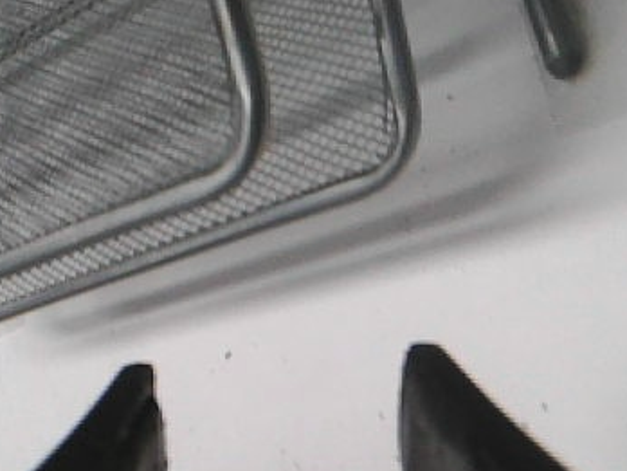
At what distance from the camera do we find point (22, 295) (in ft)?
0.970

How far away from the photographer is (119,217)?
24.6cm

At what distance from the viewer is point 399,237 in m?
0.262

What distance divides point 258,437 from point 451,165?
0.108 m

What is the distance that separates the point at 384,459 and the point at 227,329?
7.1 centimetres

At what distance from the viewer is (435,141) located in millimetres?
256

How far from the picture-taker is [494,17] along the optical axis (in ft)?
0.809

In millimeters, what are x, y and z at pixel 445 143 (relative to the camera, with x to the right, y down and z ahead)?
(38, -26, 254)

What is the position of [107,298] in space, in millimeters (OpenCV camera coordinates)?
(-80, 24, 342)

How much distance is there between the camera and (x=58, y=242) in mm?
262

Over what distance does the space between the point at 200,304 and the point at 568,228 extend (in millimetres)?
133

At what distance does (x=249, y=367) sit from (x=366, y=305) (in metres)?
0.050

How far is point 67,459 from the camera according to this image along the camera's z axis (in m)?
0.088

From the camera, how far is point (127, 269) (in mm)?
259

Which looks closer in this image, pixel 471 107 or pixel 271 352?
pixel 471 107

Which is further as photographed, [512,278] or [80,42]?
[80,42]

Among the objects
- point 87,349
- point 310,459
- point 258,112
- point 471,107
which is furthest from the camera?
point 87,349

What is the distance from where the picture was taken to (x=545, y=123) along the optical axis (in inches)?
9.29

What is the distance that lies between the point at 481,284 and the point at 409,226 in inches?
1.11

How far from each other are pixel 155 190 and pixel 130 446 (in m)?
0.154

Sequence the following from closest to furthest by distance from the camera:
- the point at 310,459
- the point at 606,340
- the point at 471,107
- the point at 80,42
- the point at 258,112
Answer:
the point at 258,112 < the point at 606,340 < the point at 471,107 < the point at 310,459 < the point at 80,42

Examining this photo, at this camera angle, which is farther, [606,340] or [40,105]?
[40,105]

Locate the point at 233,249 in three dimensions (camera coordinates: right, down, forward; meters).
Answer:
(-0.027, 0.005, 0.301)
